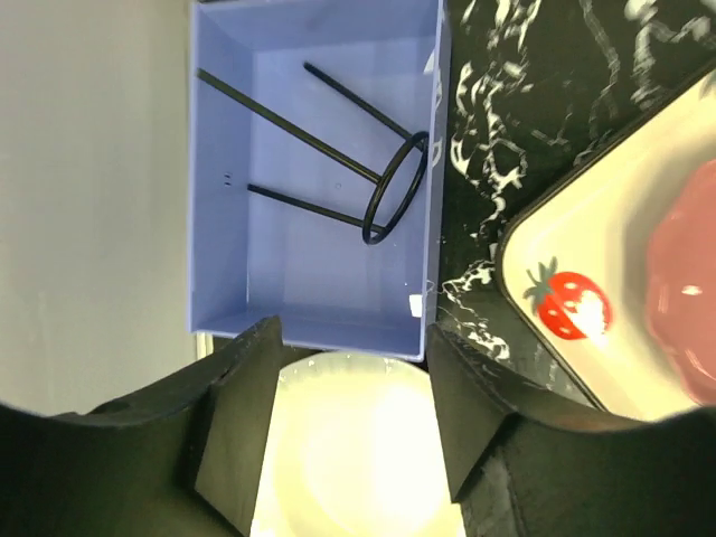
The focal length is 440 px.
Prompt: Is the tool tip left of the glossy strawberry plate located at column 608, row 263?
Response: yep

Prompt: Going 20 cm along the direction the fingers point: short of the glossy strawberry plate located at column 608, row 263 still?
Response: nope

